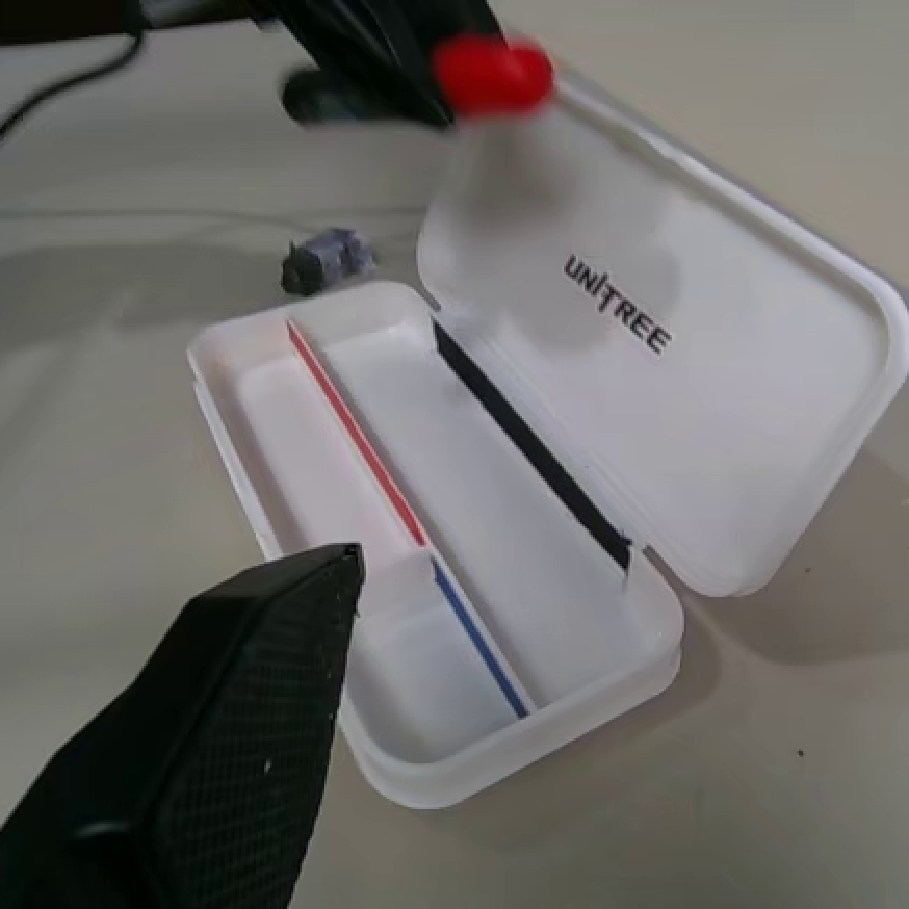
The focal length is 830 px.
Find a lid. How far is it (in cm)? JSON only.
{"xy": [706, 362], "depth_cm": 21.3}
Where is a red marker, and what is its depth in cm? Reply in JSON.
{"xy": [485, 73], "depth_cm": 20.2}
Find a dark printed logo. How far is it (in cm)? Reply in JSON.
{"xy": [595, 281], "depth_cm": 24.5}
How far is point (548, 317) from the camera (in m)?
0.261
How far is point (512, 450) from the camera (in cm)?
26.7
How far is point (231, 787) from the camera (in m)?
0.065
